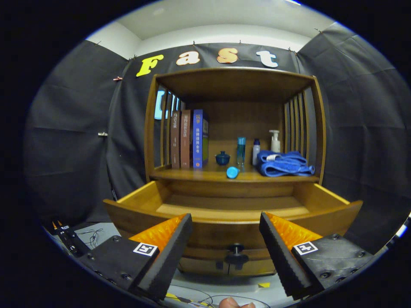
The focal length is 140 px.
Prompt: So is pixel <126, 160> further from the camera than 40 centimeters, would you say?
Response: yep

